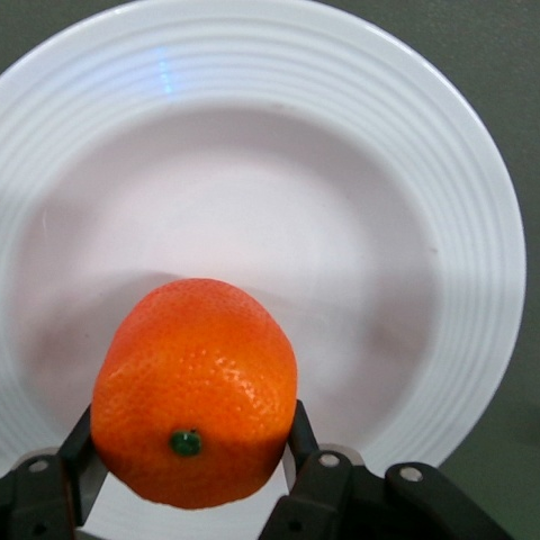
How wide do my fingers need to spread to hold the orange?

I'd say 57 mm.

Say which is nearer to the lens: the plate or the orange.

Should be the orange.

